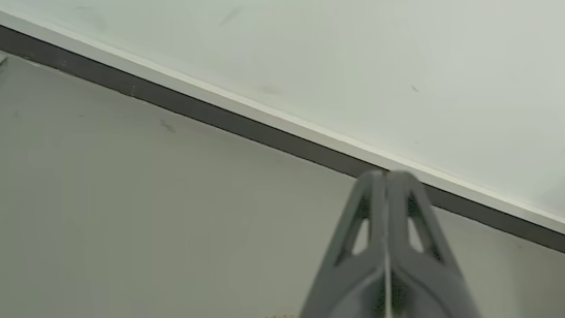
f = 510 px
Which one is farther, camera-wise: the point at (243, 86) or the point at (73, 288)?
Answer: From the camera's viewpoint, the farther of the point at (243, 86) and the point at (73, 288) is the point at (243, 86).
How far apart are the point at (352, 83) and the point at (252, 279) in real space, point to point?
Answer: The point at (352, 83) and the point at (252, 279) sit about 30.7 cm from each other.
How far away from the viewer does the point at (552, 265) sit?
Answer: Seen from the camera, the point at (552, 265) lies at a depth of 83.7 cm.
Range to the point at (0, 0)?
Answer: In this image, the depth of the point at (0, 0) is roughly 74.6 cm.
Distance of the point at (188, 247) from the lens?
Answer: In this image, the depth of the point at (188, 247) is roughly 65.7 cm.
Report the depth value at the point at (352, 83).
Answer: The camera sees the point at (352, 83) at a depth of 73.0 cm.
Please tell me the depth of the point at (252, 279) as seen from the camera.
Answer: The depth of the point at (252, 279) is 65.0 cm.
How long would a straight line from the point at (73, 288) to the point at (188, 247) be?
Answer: The point at (73, 288) and the point at (188, 247) are 13.3 cm apart.
